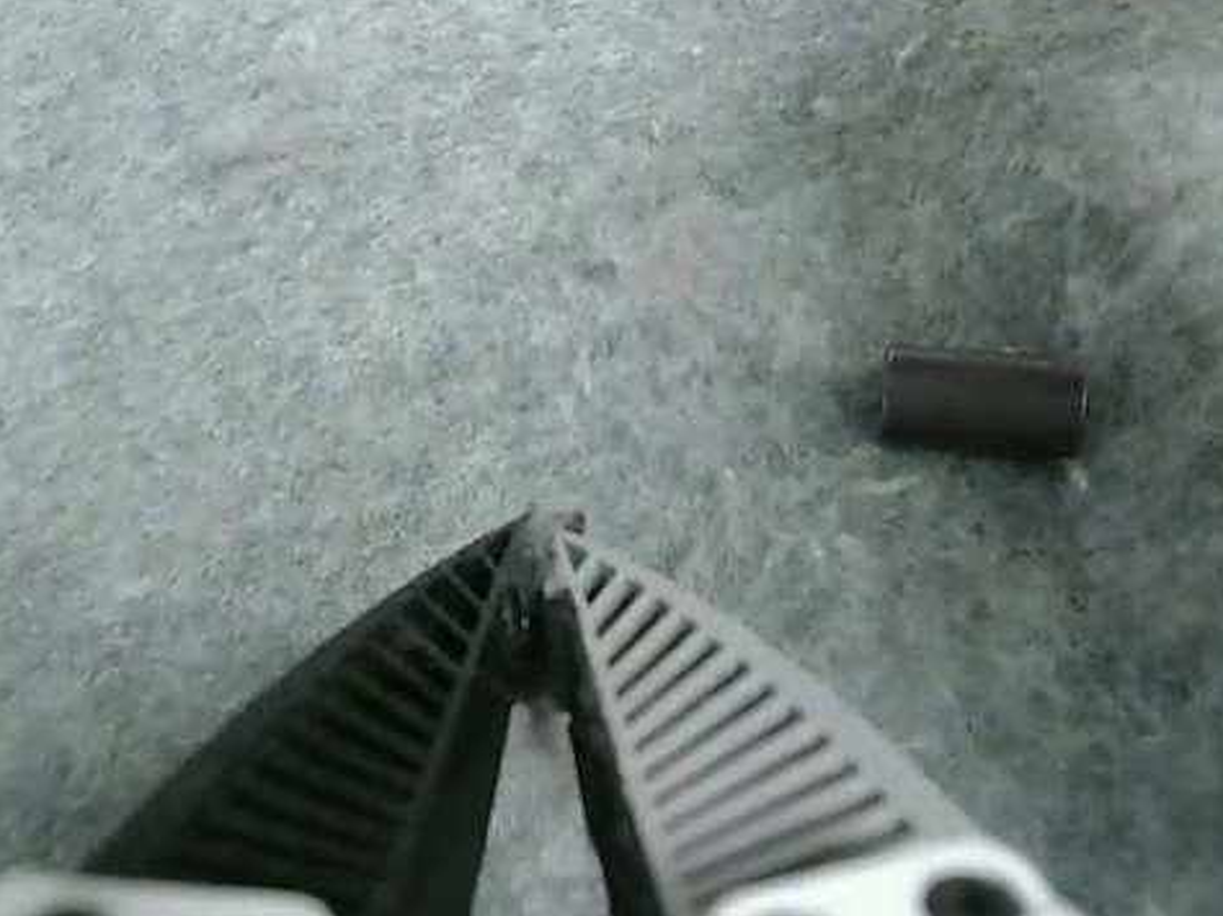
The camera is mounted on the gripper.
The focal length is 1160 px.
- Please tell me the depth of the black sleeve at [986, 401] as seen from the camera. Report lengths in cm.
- Estimated at 20.5 cm.
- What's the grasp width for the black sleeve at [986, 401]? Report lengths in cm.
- Close to 1.9 cm.
